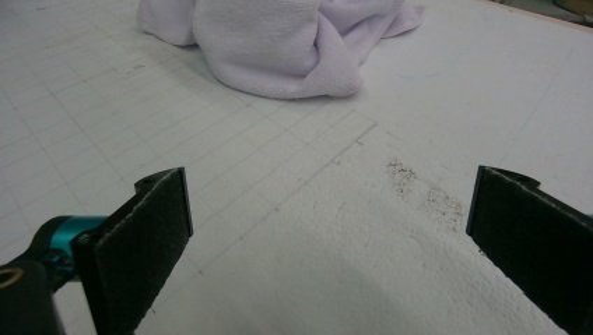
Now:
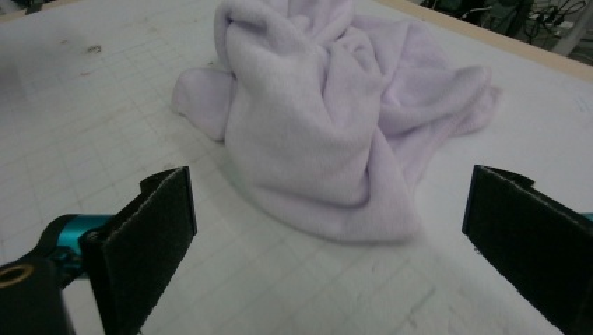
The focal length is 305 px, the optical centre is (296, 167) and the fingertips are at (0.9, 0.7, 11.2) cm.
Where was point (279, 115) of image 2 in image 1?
out of view
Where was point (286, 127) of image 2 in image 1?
out of view
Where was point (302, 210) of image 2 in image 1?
[264, 80]
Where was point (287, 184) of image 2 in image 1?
[249, 52]
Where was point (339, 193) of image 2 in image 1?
[294, 56]
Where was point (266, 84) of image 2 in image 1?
out of view
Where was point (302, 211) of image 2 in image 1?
[264, 81]
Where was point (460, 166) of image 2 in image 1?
[394, 55]
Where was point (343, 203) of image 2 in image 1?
[298, 69]
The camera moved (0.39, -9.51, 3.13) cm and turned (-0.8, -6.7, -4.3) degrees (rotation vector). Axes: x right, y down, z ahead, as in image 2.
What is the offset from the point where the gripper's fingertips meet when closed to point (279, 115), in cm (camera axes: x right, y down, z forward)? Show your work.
In image 1: out of view, so can't triangulate
Estimated depth ≈ 17.6 cm
Right of the camera = (x − centre x) × depth / focal length = (279 − 296) × 17.6 / 305 = -1.0 cm
Down from the camera = (y − centre y) × depth / focal length = (115 − 167) × 17.6 / 305 = -3.0 cm
Offset = (right, down, depth) − fingertips = (-1.0, -3.0, 17.6) − (0.9, 0.7, 11.2) = (-1.9, -3.7, 6.4) cm
Is that point where the fingertips would close? no
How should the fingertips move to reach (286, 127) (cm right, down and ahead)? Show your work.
In image 1: out of view, so can't triangulate
Estimated depth ≈ 17.6 cm
Right of the camera = (x − centre x) × depth / focal length = (286 − 296) × 17.6 / 305 = -0.6 cm
Down from the camera = (y − centre y) × depth / focal length = (127 − 167) × 17.6 / 305 = -2.3 cm
Offset = (right, down, depth) − fingertips = (-0.6, -2.3, 17.6) − (0.9, 0.7, 11.2) = (-1.5, -3.0, 6.4) cm
Is that point where the fingertips would close? no
